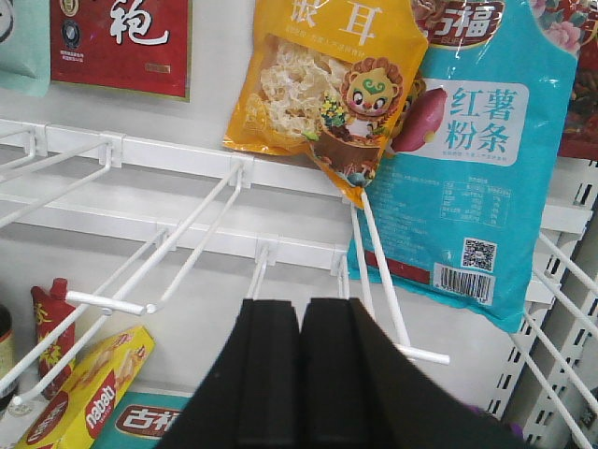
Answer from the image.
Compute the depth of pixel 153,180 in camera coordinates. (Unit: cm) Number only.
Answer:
56.0
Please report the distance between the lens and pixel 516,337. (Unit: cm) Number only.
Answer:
63.1
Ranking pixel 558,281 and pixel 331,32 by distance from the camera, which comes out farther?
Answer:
pixel 558,281
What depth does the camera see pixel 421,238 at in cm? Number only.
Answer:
46.2
